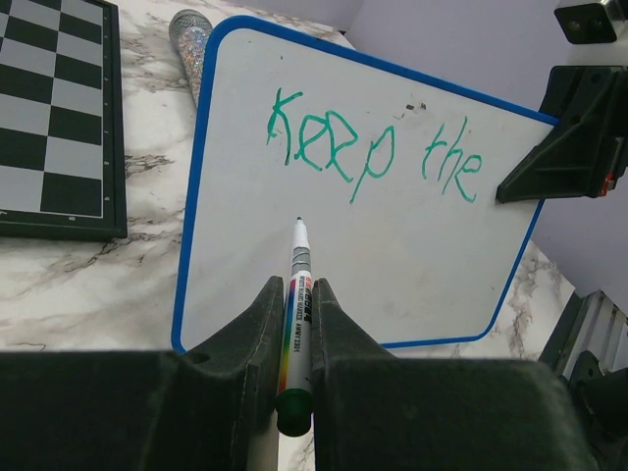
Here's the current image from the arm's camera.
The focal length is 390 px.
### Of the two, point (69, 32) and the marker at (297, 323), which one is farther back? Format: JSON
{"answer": "point (69, 32)"}

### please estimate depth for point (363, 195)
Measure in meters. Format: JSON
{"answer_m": 0.261}

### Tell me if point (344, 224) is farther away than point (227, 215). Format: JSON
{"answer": true}

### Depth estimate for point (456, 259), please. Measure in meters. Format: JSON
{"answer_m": 0.321}

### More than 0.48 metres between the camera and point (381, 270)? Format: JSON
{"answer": false}

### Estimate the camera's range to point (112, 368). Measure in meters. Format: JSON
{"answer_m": 0.035}

